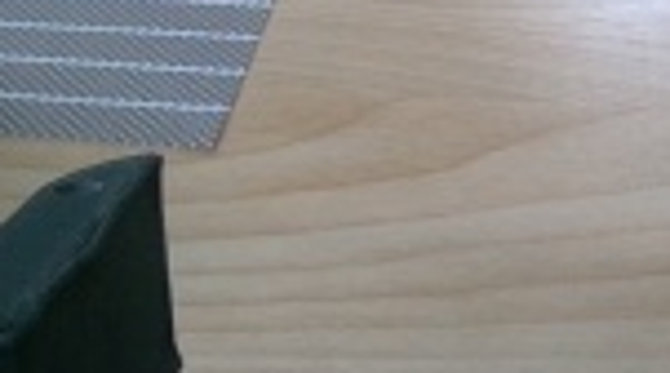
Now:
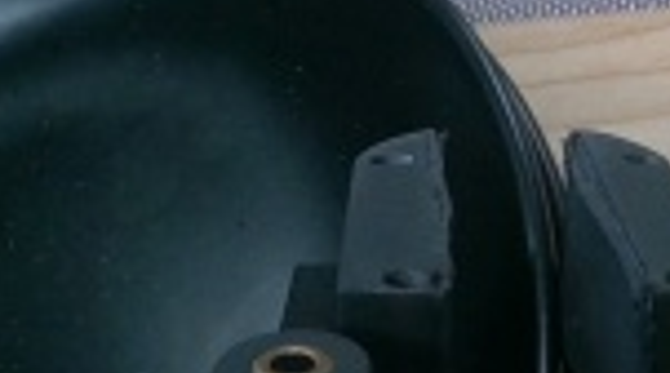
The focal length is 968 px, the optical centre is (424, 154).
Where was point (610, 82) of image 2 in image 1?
hidden
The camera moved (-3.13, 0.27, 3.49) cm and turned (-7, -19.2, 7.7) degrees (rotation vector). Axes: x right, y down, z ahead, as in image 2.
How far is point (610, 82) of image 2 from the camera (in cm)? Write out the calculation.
In image 1: hidden, so can't triangulate
Estimated depth ≈ 18.4 cm
